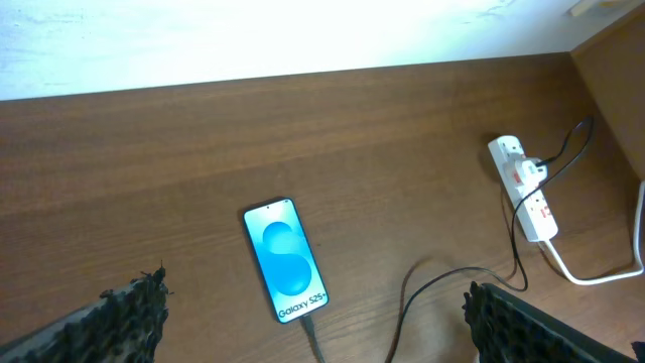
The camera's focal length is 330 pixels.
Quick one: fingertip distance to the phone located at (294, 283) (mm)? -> 365 mm.
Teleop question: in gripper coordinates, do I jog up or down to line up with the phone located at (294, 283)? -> Down.
